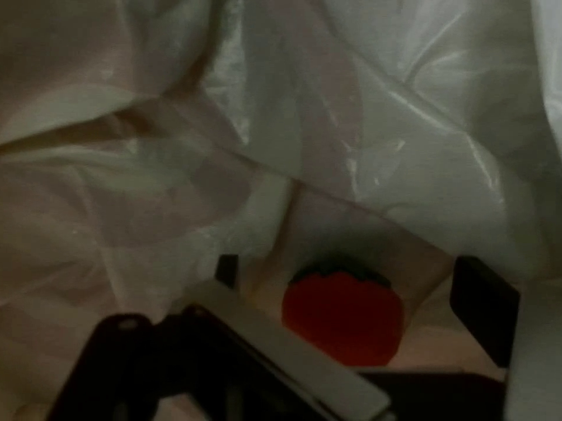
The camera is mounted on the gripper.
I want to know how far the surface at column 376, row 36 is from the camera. 5.2 in.
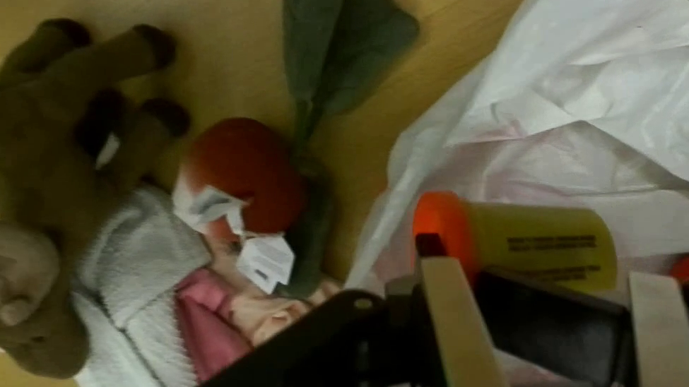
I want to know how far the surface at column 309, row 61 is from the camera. 11.9 in.
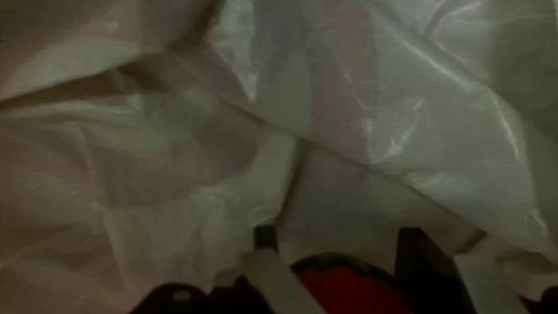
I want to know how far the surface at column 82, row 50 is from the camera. 5.6 in.
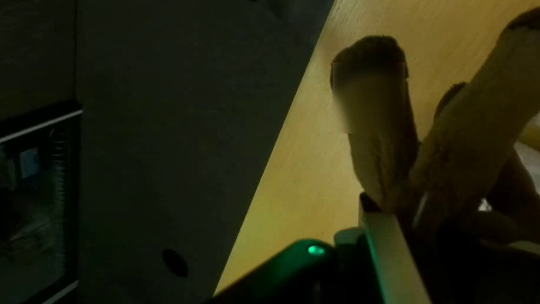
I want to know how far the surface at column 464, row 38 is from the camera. 13.5 in.
